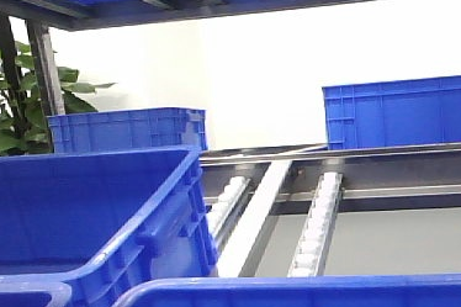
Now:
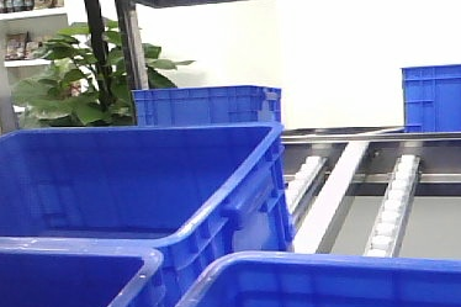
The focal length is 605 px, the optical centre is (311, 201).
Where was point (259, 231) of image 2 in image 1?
[179, 256]
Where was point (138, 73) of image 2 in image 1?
[53, 98]
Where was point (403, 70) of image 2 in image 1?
[324, 89]
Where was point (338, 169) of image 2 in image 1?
[261, 189]
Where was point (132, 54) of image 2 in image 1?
[46, 79]
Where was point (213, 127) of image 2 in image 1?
[129, 152]
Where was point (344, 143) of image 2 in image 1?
[267, 163]
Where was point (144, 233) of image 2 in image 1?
[58, 265]
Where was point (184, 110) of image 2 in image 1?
[103, 134]
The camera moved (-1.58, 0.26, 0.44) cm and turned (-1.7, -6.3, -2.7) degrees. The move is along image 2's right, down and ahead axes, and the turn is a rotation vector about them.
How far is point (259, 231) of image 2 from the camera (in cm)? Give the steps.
Match in image 1: (179, 256)
Lens distortion: small
Without the rotation = (179, 256) rotated by (1.7, 6.3, 2.7) degrees = (246, 233)
Disparity in x = 246 - 259 = -13 px
Pixels from centre = 246 - 311 = -65 px
Depth = (focal length · move right - pixels from centre · move ahead) / disparity = (605 · (-1.58) - (-65) · 0.44) / (-13) = (-955.9 - (-28.6)) / (-13) = -927.3 / (-13) = 71.3 cm
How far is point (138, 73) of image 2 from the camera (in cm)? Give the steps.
Match in image 1: (53, 98)
Lens distortion: small
Without the rotation = (53, 98) rotated by (1.7, 6.3, 2.7) degrees = (132, 74)
Disparity in x = 132 - 138 = -6 px, too small to triangulate
Depth ≈ 218.1 cm
